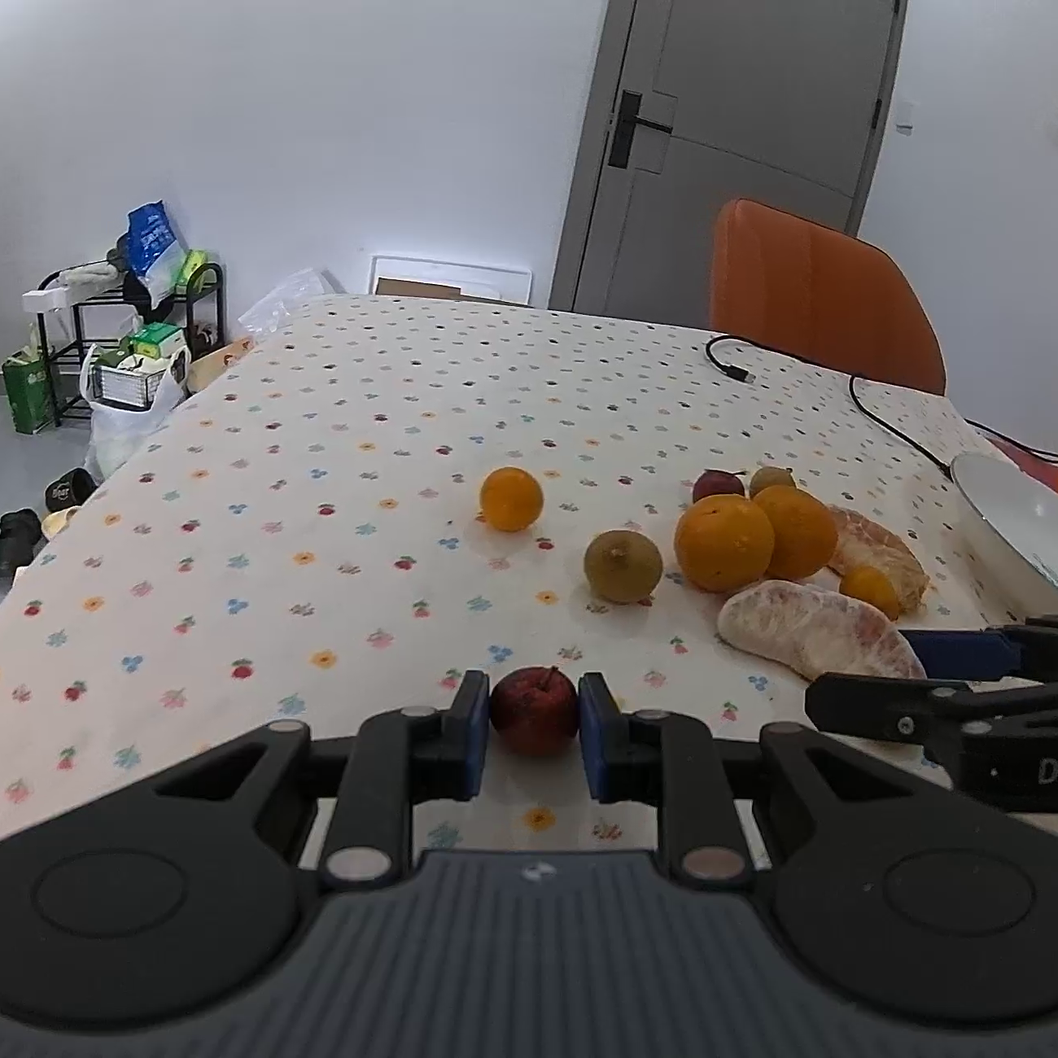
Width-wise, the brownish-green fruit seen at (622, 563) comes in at 28mm.
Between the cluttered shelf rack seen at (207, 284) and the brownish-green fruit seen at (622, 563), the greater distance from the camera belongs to the cluttered shelf rack.
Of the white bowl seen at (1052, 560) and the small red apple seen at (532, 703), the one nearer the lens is the small red apple.
